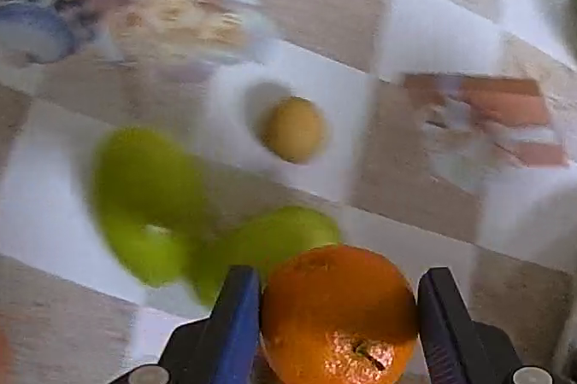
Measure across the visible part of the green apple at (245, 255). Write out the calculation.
Actual span ≈ 5.1 cm
Opposite edges: (192, 284), (325, 214)
Apparent span = √((325 - 192)² + (284 - 214)²) = 150 px
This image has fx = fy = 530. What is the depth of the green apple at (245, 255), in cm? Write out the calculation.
Distance from the camera = focal length · actual span / apparent span = 530 · 5.1 / 150 = 18.0 cm
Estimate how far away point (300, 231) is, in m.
0.172
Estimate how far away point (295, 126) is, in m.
0.194
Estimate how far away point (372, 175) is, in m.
0.222
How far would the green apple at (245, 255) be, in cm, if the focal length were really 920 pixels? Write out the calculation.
Distance from the camera = focal length · actual span / apparent span = 920 · 5.1 / 150 = 31.3 cm
